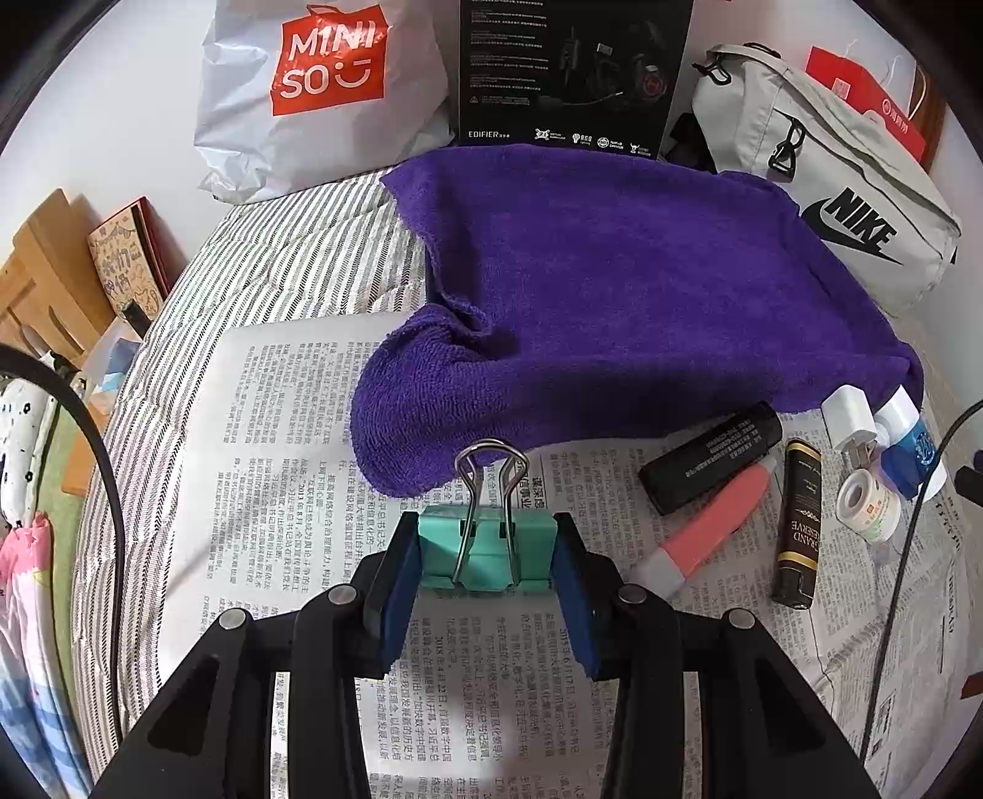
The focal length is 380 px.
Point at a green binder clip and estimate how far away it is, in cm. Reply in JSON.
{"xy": [507, 547], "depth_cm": 10.5}
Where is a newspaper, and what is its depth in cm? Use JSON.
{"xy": [486, 705], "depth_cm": 9.4}
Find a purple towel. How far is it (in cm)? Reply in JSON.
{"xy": [612, 295], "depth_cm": 17.9}
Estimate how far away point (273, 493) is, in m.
0.13
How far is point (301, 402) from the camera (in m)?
0.15
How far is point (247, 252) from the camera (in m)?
0.21
